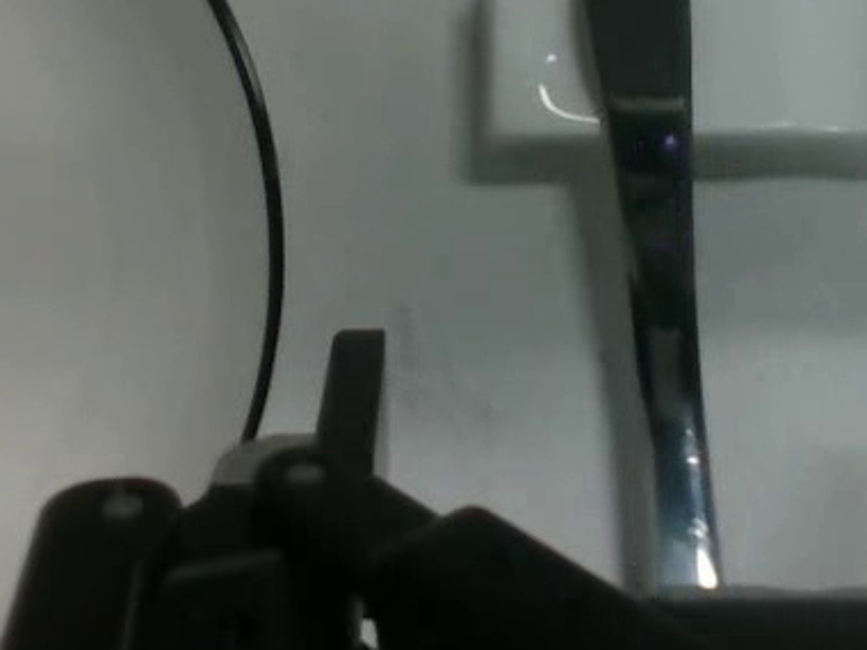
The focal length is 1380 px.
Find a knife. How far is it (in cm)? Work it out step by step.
Position in the image: (639, 126)
Endpoints: (596, 85), (692, 80)
Apparent size = √((692 − 596)² + (85 − 80)²) = 96 px
Physical size ≈ 1.5 cm
Depth = focal length × physical size ÷ apparent size = 1380 × 1.5 ÷ 96 = 21.6 cm
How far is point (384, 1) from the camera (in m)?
0.236
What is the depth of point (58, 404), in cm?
22.5
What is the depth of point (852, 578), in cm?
22.1
